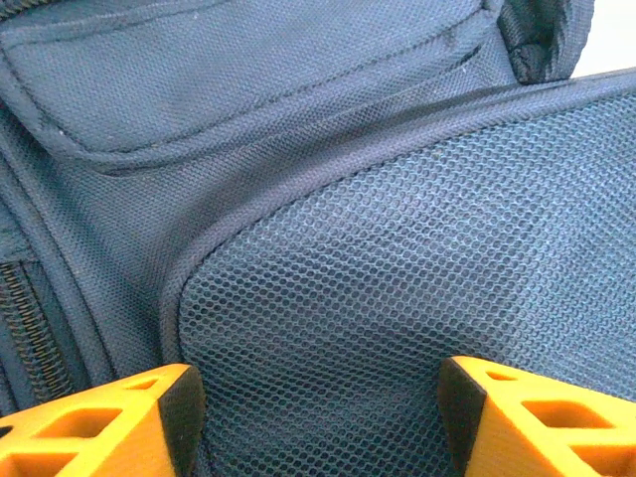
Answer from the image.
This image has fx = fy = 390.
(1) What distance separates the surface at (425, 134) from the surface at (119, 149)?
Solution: ~76 mm.
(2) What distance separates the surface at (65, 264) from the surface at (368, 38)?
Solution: ~101 mm.
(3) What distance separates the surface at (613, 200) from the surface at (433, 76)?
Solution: ~56 mm.
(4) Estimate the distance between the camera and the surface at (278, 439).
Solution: ~95 mm.
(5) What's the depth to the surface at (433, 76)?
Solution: ~105 mm.
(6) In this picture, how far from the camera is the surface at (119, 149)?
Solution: ~98 mm.
